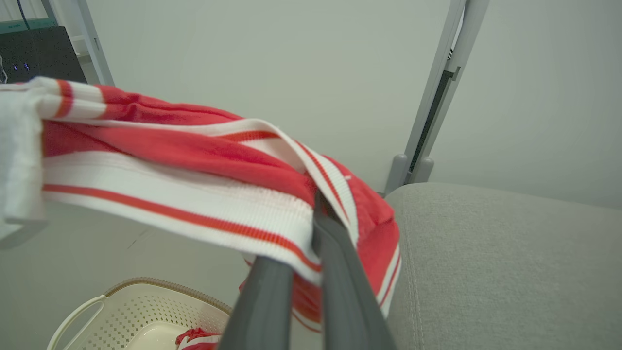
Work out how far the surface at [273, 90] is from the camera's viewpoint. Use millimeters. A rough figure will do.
685
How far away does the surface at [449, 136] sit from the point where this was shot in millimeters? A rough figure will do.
668
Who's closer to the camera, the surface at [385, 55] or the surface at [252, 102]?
surface at [385, 55]
